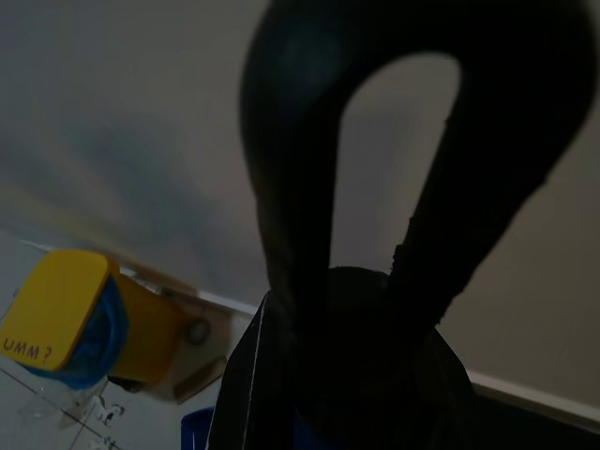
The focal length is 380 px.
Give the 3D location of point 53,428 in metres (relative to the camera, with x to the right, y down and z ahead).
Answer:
(-0.578, 0.494, 0.892)

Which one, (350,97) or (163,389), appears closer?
(350,97)

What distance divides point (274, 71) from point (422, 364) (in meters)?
0.058

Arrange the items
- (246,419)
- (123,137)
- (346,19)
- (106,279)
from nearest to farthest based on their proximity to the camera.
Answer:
(346,19) → (246,419) → (123,137) → (106,279)

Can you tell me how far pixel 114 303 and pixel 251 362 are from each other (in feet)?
2.386

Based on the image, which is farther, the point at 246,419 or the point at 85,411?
the point at 85,411

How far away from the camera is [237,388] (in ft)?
0.213

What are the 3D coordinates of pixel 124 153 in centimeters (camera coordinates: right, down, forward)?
(-13.6, -5.2, 29.4)

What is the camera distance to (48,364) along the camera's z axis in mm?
644

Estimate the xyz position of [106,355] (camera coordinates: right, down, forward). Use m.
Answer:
(-0.351, 0.248, 0.687)

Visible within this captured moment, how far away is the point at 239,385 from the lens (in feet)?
0.215

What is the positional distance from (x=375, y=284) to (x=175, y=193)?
28.9 centimetres

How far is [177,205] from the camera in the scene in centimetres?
35.8

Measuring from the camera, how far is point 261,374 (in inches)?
2.65

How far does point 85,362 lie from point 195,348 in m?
0.246

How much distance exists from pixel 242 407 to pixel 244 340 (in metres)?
0.014

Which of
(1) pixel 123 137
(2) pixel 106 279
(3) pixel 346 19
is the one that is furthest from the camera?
(2) pixel 106 279

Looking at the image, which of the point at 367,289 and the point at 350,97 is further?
the point at 367,289

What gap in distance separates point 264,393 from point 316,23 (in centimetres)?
5.7

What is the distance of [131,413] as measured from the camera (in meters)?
0.842

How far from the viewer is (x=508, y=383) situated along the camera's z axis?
1.562 ft

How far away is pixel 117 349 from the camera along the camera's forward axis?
70.3cm

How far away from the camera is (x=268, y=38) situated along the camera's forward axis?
41mm
